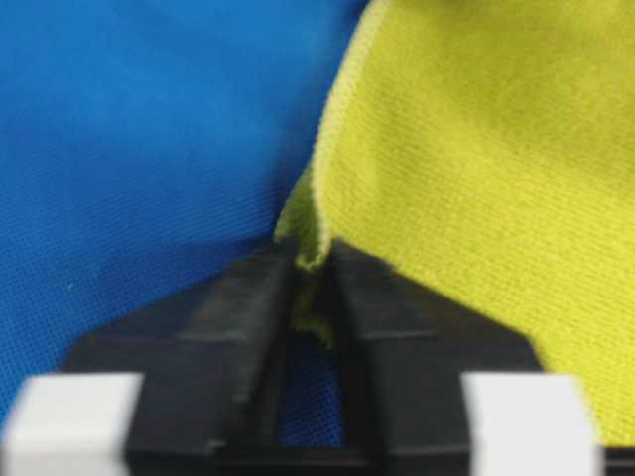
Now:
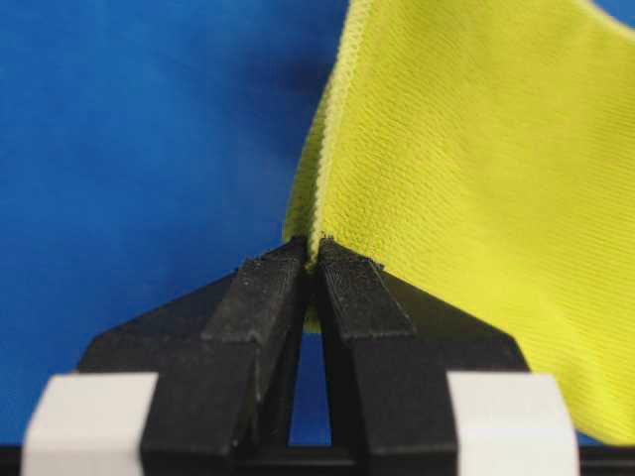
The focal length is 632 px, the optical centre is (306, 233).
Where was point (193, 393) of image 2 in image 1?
on the gripper
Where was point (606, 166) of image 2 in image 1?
out of view
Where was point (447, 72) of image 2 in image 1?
out of view
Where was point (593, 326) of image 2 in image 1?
out of view
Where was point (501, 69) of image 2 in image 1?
out of view
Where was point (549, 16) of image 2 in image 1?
out of view
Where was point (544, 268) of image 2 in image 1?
out of view
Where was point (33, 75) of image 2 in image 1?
out of view
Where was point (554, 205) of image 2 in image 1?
out of view
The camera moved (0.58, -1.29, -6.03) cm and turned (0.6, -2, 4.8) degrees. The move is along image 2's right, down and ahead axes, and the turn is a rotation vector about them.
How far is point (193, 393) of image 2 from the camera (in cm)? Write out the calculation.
Same point in image 1: it moves with the camera, so can't triangulate
Estimated depth: about 6.9 cm
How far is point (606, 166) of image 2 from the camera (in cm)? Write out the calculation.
Same point in image 1: out of view, so can't triangulate
Estimated depth: about 17.6 cm
